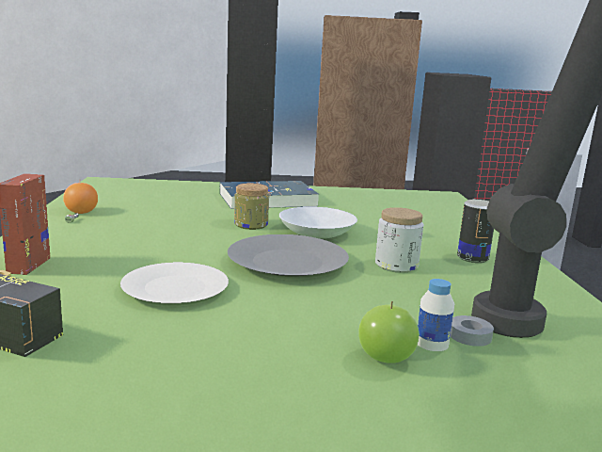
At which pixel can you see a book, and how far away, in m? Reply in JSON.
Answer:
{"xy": [277, 192], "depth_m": 1.583}

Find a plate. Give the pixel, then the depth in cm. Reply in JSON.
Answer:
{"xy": [288, 254], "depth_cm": 119.8}

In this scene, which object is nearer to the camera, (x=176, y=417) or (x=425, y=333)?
(x=176, y=417)

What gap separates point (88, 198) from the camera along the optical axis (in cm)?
138.2

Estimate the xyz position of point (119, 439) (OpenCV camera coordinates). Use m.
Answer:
(-0.193, 0.227, 0.618)

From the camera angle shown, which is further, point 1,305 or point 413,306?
point 413,306

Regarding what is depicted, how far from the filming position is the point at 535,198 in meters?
0.847

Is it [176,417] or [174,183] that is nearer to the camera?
[176,417]

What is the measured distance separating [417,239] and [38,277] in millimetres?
700

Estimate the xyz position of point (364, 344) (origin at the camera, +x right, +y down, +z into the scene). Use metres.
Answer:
(0.086, 0.160, 0.792)

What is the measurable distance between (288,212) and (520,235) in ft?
2.107

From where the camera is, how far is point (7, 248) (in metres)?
1.015

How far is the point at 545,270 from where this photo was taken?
120.4 centimetres

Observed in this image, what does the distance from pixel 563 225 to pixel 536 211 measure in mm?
49

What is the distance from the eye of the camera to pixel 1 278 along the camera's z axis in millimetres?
825

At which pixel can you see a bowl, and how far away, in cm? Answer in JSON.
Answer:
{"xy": [318, 220], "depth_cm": 142.0}

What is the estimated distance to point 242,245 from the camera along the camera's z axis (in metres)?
1.198

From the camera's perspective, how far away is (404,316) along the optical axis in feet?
2.579

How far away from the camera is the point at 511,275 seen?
90.1 cm

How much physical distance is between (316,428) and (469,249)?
26.65 inches
